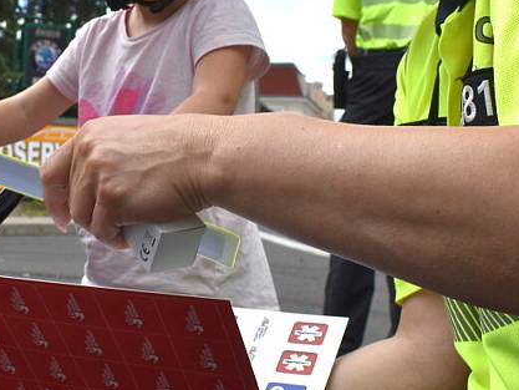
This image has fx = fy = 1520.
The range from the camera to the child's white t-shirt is 1.77 m.
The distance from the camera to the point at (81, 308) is 1.03 m.
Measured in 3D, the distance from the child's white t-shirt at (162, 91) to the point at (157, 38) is 0.07 m.
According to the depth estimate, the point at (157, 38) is 1.79 m from the camera.
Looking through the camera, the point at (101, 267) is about 1.76 m away.
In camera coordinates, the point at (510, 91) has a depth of 0.99 m.
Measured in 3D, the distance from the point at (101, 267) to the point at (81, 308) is 0.74 m.
